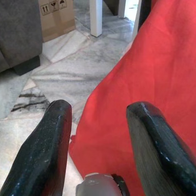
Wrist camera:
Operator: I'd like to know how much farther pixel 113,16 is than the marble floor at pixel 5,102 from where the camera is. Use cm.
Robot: 41.9 cm, approximately.
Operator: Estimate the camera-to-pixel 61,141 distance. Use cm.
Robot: Around 6.4 cm.
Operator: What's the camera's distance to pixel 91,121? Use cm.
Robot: That's 41.9 cm.
